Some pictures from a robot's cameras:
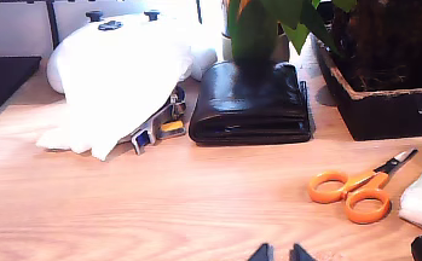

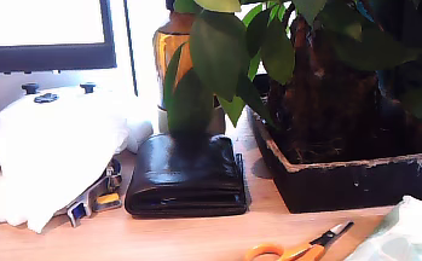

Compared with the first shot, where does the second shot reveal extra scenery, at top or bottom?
top
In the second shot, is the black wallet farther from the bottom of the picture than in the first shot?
no
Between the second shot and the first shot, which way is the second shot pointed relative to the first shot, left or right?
right
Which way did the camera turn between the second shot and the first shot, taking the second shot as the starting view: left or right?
left
